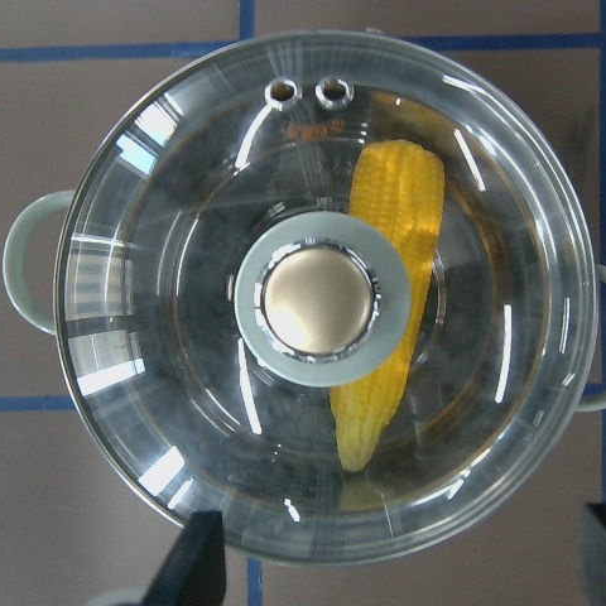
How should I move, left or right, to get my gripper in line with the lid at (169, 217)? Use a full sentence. From the hand's current position, the lid at (169, 217) is to the left.
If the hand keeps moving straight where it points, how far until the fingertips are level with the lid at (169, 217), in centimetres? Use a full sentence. Depth-wise, along the approach, the lid at (169, 217) lies in front of the fingers by 14.5 centimeters.
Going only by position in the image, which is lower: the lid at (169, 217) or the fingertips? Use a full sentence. The fingertips are lower in the image.
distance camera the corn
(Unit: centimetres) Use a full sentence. The corn sits 29.8 centimeters from the camera.
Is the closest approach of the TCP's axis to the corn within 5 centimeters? No
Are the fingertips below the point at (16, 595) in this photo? No.
